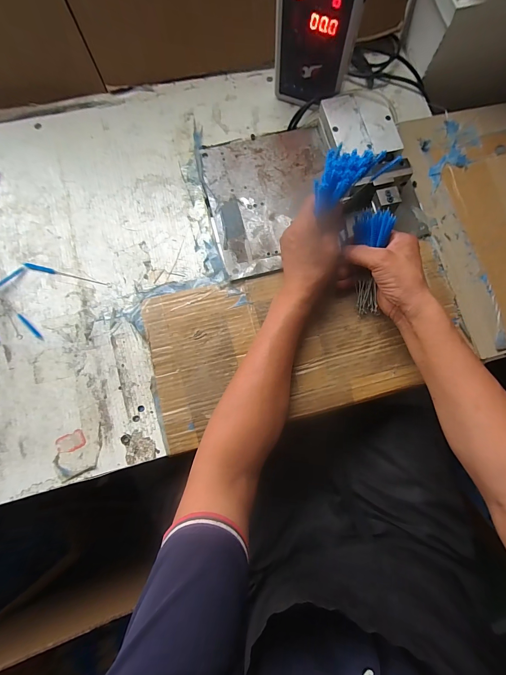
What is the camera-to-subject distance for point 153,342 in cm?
42.6

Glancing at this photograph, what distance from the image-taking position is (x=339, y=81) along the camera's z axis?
458 mm

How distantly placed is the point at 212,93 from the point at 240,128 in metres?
0.087

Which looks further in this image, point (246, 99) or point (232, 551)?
point (246, 99)

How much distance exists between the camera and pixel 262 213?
459 mm

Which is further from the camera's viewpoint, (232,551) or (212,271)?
(212,271)

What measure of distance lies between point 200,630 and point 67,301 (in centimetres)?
42.7

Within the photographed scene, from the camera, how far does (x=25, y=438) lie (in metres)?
0.409

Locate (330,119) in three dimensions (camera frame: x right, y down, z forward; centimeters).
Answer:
(11.8, -32.3, 44.6)

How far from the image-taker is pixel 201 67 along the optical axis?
0.539 metres

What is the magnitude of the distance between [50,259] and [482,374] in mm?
598

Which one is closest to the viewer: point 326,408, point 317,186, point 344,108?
point 317,186

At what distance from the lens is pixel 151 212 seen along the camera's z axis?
0.481m

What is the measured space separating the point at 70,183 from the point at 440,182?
23.22 inches

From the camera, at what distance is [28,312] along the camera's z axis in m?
0.448

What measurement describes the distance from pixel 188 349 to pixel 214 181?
0.876 feet

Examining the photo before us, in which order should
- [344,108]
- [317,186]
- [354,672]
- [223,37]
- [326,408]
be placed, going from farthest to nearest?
1. [223,37]
2. [344,108]
3. [326,408]
4. [317,186]
5. [354,672]

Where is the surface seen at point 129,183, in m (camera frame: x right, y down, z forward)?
(-0.193, -0.242, 0.494)

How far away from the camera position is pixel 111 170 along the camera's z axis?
19.75 inches

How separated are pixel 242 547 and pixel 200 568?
4.3 centimetres

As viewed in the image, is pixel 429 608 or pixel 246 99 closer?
pixel 429 608

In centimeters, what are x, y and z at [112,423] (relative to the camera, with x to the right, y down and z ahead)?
(-18.9, 11.8, 40.9)

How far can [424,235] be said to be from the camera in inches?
17.58
